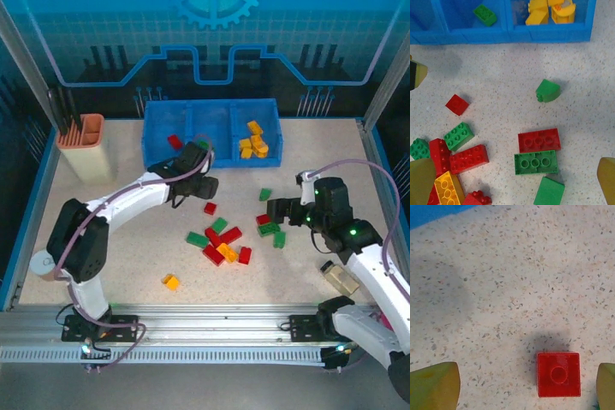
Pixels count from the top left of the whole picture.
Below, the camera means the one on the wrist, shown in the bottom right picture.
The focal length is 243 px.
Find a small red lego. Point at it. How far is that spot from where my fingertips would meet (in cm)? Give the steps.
Where the fingertips would meet: pixel (526, 376), depth ≈ 9.3 cm
Small red lego: pixel (558, 374), depth ≈ 18.1 cm
Ahead = object depth - fingertip depth = 18.1 - 9.3 = 8.8 cm
Right of the fingertips ≈ 2.5 cm
Down from the fingertips ≈ 3.1 cm
Straight-line distance = sqrt(ahead^2 + right^2 + down^2) = sqrt(8.8^2 + 2.5^2 + 3.1^2) = 9.7 cm
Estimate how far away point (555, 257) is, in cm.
21.9
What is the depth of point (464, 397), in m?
0.197
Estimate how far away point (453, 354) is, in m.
0.202
